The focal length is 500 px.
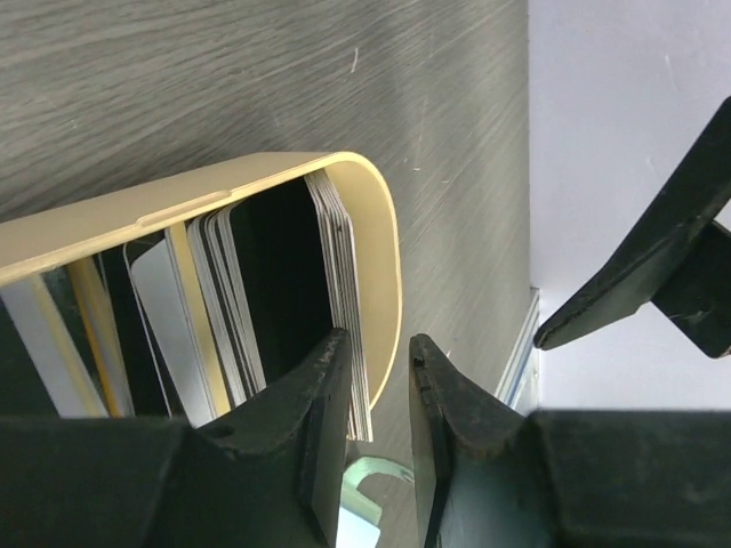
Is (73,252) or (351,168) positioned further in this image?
(351,168)

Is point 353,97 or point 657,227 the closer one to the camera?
point 657,227

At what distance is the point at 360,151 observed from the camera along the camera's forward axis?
0.805ft

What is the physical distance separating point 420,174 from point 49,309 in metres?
0.235

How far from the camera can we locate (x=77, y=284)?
116 mm

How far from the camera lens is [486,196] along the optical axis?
428 mm

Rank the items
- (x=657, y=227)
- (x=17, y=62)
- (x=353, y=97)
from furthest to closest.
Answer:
(x=353, y=97) → (x=657, y=227) → (x=17, y=62)

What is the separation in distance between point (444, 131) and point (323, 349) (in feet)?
0.822

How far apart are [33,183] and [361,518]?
23.6cm

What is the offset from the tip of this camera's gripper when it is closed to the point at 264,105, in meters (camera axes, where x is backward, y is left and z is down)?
(-0.035, 0.041, -0.081)

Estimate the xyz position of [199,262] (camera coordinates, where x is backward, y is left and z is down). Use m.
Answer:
(-0.134, 0.044, -0.003)

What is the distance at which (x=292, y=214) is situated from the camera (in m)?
0.156

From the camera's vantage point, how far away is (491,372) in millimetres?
532

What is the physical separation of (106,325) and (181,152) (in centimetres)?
6.1

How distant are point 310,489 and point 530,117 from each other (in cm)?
55.4

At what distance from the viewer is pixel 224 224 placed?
0.140 m

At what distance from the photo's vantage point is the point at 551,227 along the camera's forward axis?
0.615m

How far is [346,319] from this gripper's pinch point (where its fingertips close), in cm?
2.6

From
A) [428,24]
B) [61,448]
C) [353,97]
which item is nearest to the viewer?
[61,448]

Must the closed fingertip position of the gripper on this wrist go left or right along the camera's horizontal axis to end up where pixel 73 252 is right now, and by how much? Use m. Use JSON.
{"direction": "left", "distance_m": 0.052}

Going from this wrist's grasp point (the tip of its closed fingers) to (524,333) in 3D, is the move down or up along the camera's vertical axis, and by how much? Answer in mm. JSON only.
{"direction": "down", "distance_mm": 62}

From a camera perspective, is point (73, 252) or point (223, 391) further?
point (223, 391)

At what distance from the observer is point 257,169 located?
0.457ft

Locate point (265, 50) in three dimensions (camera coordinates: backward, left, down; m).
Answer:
(-0.181, 0.036, -0.081)

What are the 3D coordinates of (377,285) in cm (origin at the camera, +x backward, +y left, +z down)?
(-17.6, -0.4, 0.4)

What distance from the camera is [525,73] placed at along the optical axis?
19.40 inches

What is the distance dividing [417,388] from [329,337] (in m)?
0.042
